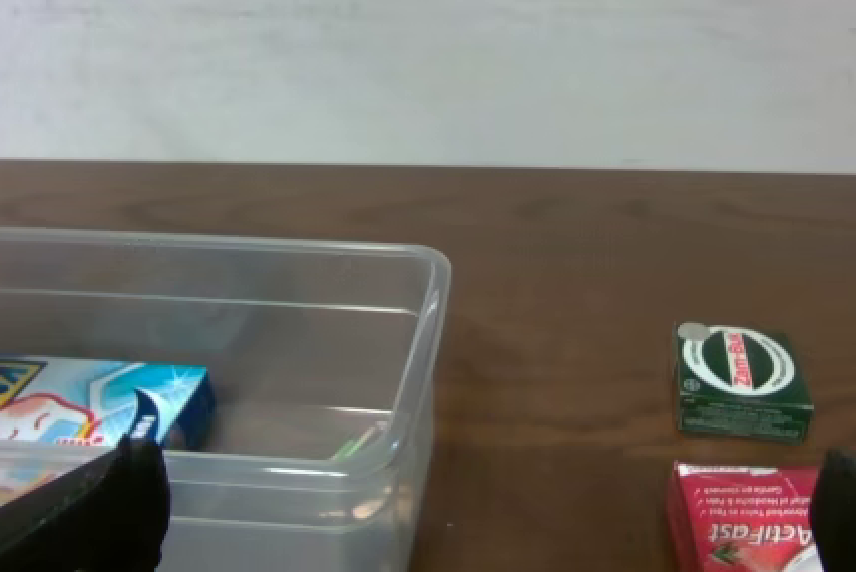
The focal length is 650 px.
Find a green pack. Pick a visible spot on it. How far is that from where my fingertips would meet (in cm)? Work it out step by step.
Where the fingertips would meet: at (487, 497), depth ~ 9.5 cm
Green pack: at (738, 378), depth ~ 32.1 cm
Forward = object depth - fingertip depth = 32.1 - 9.5 = 22.6 cm
Right of the fingertips ~ 12.4 cm
Down from the fingertips ~ 2.5 cm
Total distance = sqrt(forward**2 + right**2 + down**2) = sqrt(22.6**2 + 12.4**2 + 2.5**2) = 25.9 cm
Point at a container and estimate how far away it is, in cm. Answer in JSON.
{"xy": [305, 318], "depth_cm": 31.2}
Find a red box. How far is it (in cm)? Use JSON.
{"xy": [750, 570], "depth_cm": 22.5}
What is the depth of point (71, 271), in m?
0.307
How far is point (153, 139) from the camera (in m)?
0.611
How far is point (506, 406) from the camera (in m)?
0.345
